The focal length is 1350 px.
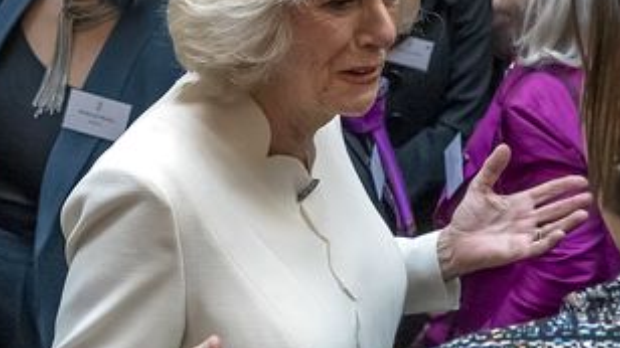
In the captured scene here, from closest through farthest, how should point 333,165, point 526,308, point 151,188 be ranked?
1. point 151,188
2. point 333,165
3. point 526,308

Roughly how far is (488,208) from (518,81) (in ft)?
1.95

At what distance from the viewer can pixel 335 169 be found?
2135 millimetres

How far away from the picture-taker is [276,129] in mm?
1991

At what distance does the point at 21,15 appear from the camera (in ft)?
10.1

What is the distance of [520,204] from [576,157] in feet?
1.52

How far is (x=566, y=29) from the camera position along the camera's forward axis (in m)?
2.75

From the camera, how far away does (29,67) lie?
9.88ft

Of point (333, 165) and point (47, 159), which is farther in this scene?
point (47, 159)

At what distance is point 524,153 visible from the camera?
2.64 metres

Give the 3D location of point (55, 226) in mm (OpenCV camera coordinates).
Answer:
(-501, 103, 2707)

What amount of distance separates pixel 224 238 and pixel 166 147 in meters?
0.14

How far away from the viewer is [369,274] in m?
2.03

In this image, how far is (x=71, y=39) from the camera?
2.99 metres

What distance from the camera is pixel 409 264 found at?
226 centimetres

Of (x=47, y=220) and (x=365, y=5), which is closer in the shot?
(x=365, y=5)

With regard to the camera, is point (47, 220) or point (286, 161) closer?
point (286, 161)

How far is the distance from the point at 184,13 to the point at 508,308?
1.08 meters

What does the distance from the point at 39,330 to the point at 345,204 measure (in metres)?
1.01

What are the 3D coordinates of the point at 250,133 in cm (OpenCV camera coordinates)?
(-8, -6, 192)

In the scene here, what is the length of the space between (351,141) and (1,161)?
0.80 metres

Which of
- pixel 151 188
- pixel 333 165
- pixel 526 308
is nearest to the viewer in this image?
pixel 151 188

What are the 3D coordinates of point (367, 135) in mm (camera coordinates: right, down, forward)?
(138, -92, 3242)
